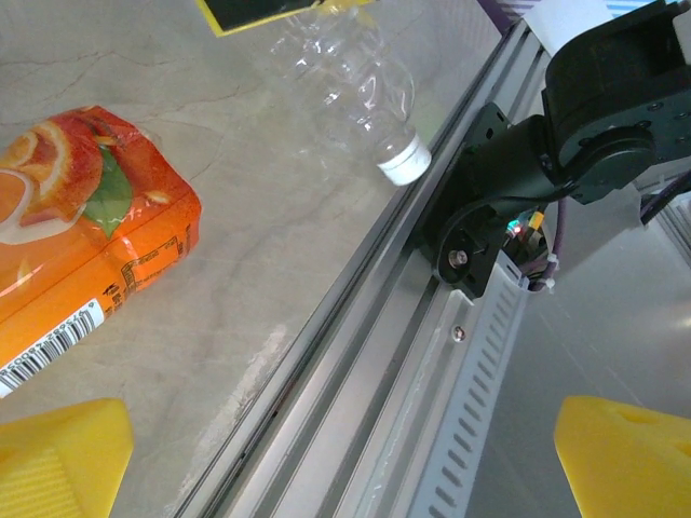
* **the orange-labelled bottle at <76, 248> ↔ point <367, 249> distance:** 17.3 cm
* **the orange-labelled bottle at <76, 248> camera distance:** 11.7 cm
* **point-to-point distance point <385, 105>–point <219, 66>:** 12.8 cm
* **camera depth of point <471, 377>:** 28.4 cm
